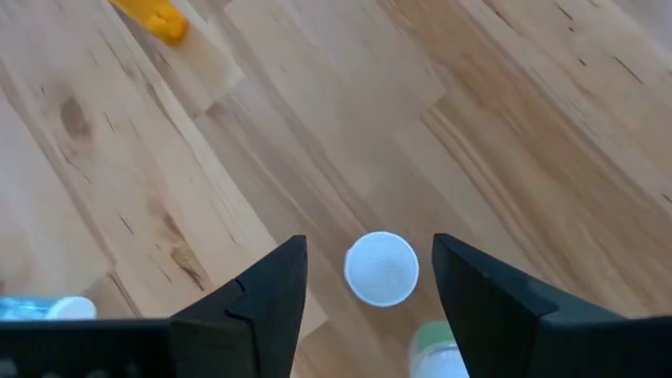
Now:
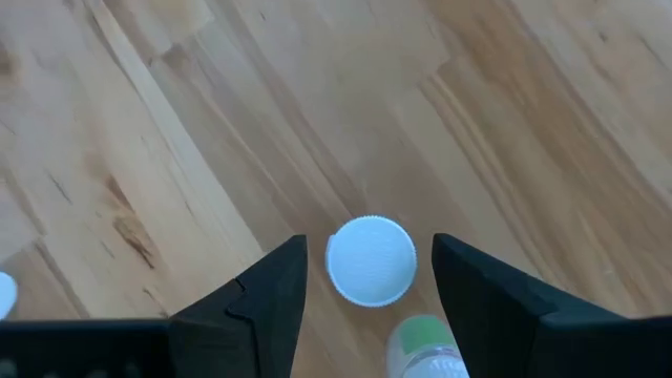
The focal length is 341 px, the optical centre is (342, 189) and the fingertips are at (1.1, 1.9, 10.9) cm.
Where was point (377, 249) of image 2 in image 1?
[385, 258]
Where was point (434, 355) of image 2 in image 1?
[441, 347]
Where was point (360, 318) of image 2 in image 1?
[375, 318]
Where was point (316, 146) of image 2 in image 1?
[336, 178]
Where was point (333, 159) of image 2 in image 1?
[351, 189]
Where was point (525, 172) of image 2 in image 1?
[523, 187]
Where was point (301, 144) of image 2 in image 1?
[324, 177]
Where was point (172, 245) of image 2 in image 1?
[219, 269]
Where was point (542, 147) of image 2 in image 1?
[536, 163]
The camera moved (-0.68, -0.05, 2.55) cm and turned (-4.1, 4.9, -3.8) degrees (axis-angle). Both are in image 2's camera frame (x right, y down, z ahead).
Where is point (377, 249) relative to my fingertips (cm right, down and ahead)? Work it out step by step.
In image 1: (385, 258)
Lens distortion: small
Corrected for the turn = (385, 258) rotated by (4.1, -4.9, 3.8) degrees = (352, 234)
Disparity in x = 352 - 377 = -25 px
Pixels from centre = 352 - 342 = 10 px
Depth = (focal length * move right - pixels from centre * move ahead) / disparity = (341 * (-0.68) - 10 * 2.55) / (-25) = (-231.88 - 25.5) / (-25) = -257.38 / (-25) = 10.3 cm
Right of the camera = (x - centre x) * depth / focal length = (377 - 342) * 10.3 / 341 = 1.1 cm
Down from the camera = (y - centre y) * depth / focal length = (249 - 189) * 10.3 / 341 = 1.8 cm
From the fingertips = (right, down, depth) - fingertips = (1.1, 1.8, 10.3) - (1.1, 1.9, 10.9) = (0.0, -0.1, -0.6) cm
Between the fingers? yes
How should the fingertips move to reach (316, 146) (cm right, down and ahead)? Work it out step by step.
In image 1: (336, 178)
Lens distortion: small
Corrected for the turn = (336, 178) rotated by (4.1, -4.9, 3.8) degrees = (308, 152)
Disparity in x = 308 - 316 = -8 px, too small to triangulate
Estimated depth ≈ 16.6 cm
Right of the camera = (x - centre x) * depth / focal length = (316 - 342) * 16.6 / 341 = -1.3 cm
Down from the camera = (y - centre y) * depth / focal length = (146 - 189) * 16.6 / 341 = -2.1 cm
From the fingertips = (right, down, depth) - fingertips = (-1.3, -2.1, 16.6) - (1.1, 1.9, 10.9) = (-2.4, -4.0, 5.7) cm
Between the fingers? no
